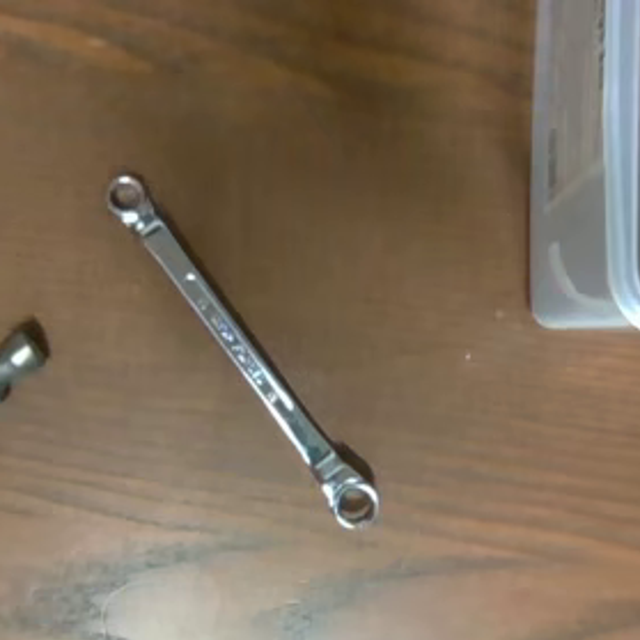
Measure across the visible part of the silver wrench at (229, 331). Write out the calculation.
Real span ≈ 17.0 cm
Edges: (117, 178), (370, 524)
Apparent span = √((370 - 117)² + (524 - 178)²) = 429 px
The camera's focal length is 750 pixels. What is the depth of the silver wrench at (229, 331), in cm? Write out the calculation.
Depth = focal length · real span / apparent span = 750 · 17.0 / 429 = 29.7 cm
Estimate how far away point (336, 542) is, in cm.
30.0
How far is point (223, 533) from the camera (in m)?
0.30
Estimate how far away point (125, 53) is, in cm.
29.5
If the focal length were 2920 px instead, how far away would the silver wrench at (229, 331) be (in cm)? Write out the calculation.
Depth = focal length · real span / apparent span = 2920 · 17.0 / 429 = 115.7 cm
